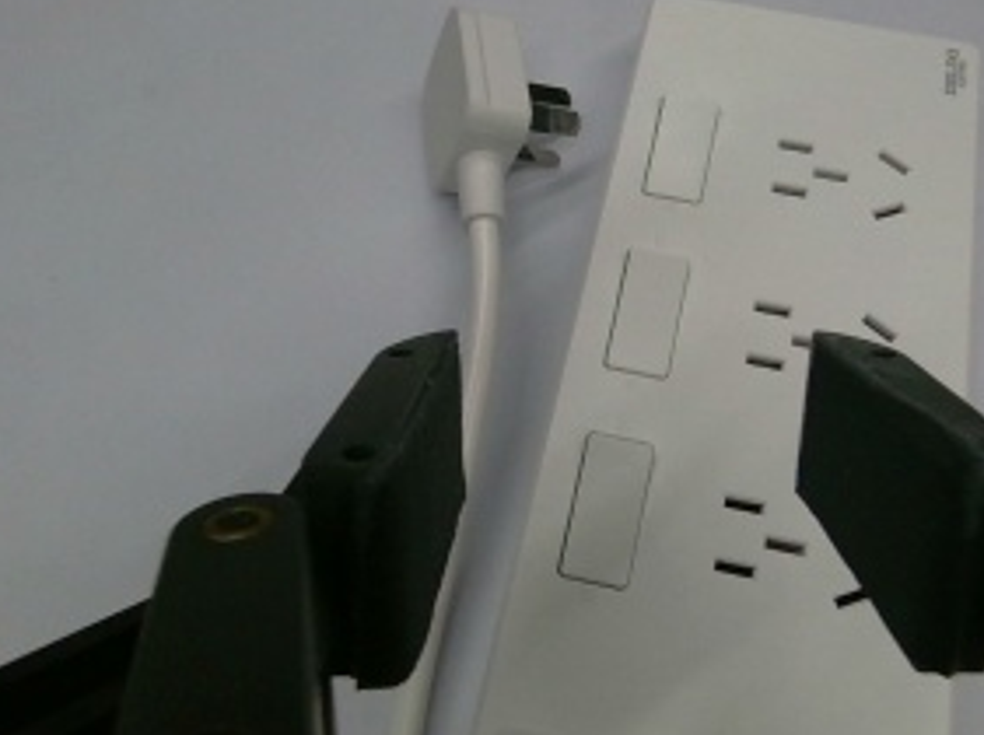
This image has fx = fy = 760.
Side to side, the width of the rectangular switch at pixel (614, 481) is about 13 millimeters.
